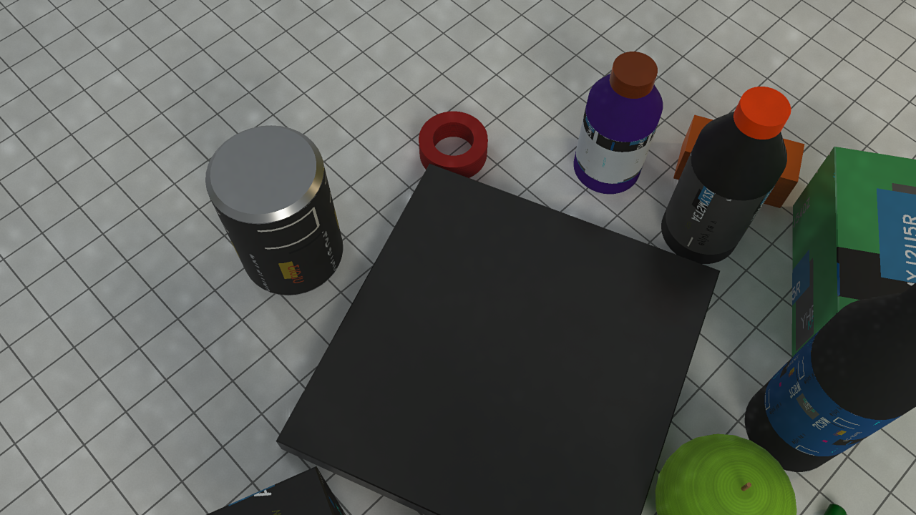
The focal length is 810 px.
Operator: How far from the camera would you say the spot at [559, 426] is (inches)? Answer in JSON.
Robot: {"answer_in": 20.6}
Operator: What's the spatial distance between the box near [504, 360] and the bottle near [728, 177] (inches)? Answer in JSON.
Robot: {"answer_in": 7.3}
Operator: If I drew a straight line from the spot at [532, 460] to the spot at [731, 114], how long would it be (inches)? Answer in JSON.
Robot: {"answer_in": 9.8}
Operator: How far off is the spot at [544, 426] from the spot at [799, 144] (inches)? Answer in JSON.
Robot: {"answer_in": 11.5}
